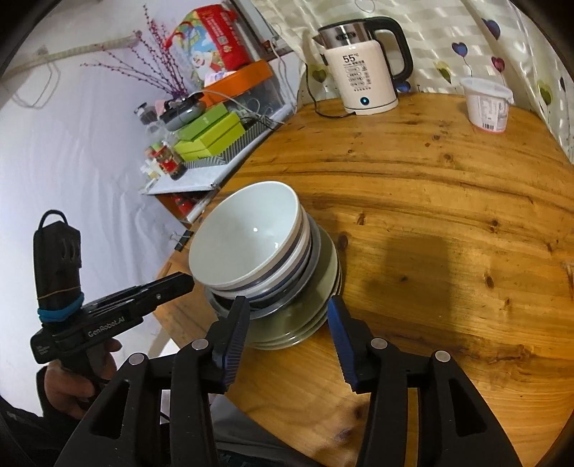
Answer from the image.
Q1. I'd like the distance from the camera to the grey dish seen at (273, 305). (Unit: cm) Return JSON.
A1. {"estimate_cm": 17.0}

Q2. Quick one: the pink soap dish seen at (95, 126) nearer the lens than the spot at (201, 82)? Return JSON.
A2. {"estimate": null}

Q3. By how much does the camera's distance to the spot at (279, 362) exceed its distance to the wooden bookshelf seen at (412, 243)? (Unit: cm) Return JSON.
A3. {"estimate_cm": null}

